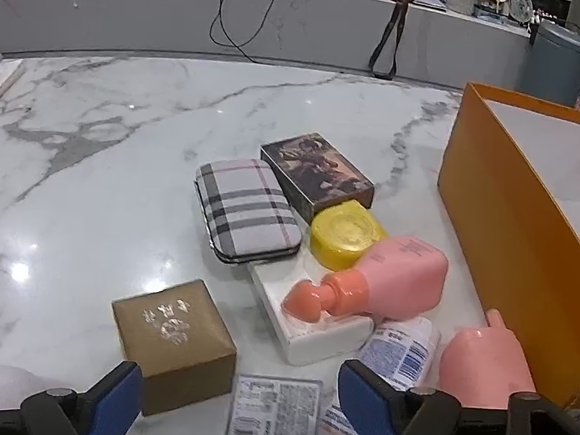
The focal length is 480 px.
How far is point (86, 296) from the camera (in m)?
0.33
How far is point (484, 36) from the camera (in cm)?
154.1
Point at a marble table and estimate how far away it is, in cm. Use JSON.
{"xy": [76, 188], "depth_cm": 42.6}
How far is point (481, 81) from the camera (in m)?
1.67
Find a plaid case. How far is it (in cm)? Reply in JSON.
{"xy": [247, 210], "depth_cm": 33.1}
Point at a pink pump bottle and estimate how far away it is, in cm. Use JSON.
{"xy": [384, 278], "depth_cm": 27.3}
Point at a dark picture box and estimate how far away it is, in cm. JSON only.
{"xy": [317, 171], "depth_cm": 36.2}
